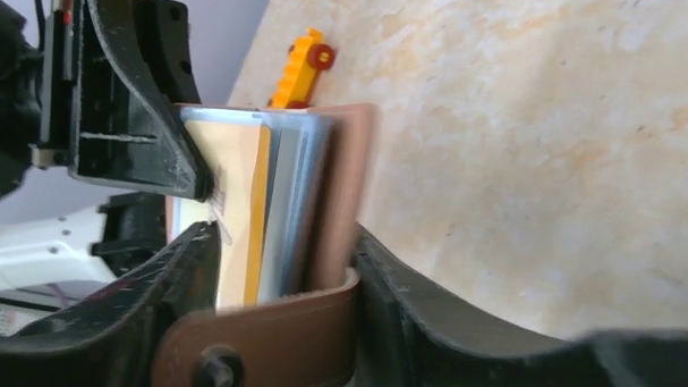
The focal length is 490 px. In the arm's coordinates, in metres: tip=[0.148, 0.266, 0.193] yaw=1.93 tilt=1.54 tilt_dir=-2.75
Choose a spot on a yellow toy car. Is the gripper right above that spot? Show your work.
Yellow toy car: at (312, 57)
Spot straight below the gripper: (595, 337)
Error right in the picture ≈ -0.154 m
Error up in the picture ≈ 0.325 m
Picture right, in the arm's axes = (cos(yaw), sin(yaw)) = (cos(1.93), sin(1.93)) = (-0.352, 0.936)
Picture up, in the arm's axes = (-sin(yaw), cos(yaw)) = (-0.936, -0.352)
Move = error right × picture right + error up × picture up = -0.154 × (-0.352, 0.936) + 0.325 × (-0.936, -0.352) = (-0.250, -0.259) m
Goal = tip + move = (0.148, 0.266) + (-0.250, -0.259) = (-0.102, 0.007) m
Length of the move = √((-0.250)² + (-0.259)²) = 0.360 m
Lined up (within 0.02 m)? 0.360 ≥ 0.02, so no
